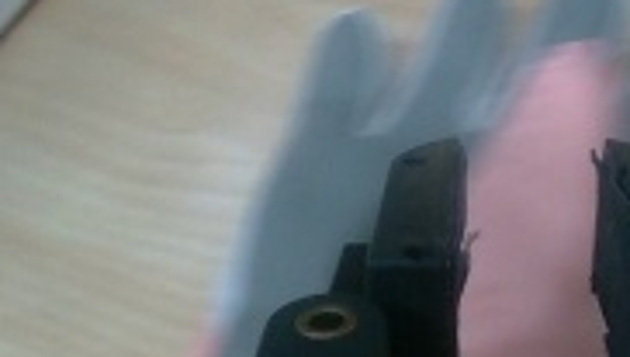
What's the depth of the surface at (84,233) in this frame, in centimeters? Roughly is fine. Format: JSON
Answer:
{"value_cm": 24}
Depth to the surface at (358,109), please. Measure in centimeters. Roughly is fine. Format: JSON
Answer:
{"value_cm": 20}
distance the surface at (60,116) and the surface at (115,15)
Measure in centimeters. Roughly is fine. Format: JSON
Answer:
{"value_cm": 4}
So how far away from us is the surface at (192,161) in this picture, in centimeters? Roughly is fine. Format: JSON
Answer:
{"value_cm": 24}
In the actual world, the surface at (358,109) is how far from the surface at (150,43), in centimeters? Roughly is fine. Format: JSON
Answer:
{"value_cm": 10}
